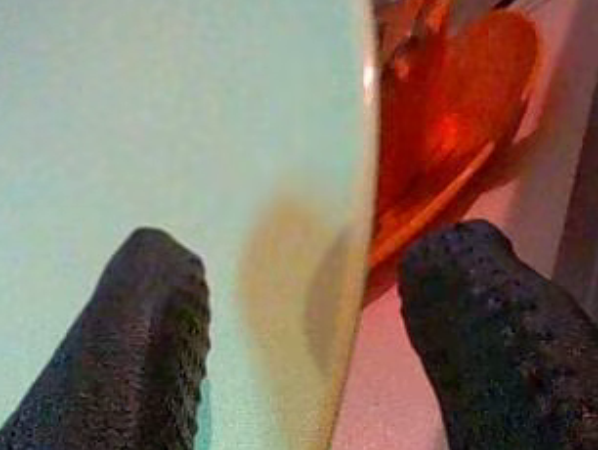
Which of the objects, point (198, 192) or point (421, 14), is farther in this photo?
point (421, 14)

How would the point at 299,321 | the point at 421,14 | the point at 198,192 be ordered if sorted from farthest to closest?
1. the point at 421,14
2. the point at 198,192
3. the point at 299,321

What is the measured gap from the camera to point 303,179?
0.116 metres

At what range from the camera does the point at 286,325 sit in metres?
0.112

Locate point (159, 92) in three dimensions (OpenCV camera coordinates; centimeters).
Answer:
(-2.7, -2.5, 14.9)

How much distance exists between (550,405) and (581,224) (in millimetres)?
207

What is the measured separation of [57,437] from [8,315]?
92mm

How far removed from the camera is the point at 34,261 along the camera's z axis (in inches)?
6.06

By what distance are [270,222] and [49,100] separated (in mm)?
75

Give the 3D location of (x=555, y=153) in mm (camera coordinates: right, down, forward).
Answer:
(102, -29, 318)

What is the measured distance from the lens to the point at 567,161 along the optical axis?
30.5 cm

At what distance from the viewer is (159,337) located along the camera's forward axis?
8.0 centimetres

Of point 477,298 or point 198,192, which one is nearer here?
point 477,298

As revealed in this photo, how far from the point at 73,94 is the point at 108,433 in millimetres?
112

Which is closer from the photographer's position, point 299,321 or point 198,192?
point 299,321

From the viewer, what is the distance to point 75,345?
0.078 meters

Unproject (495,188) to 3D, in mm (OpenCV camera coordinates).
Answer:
(82, -16, 335)

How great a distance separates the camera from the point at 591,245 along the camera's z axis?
251 mm

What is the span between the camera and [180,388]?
0.081m

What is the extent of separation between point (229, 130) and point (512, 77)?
0.275m

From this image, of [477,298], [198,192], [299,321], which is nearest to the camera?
[477,298]

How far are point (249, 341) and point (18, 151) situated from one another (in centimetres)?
8.1

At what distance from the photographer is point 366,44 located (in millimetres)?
111
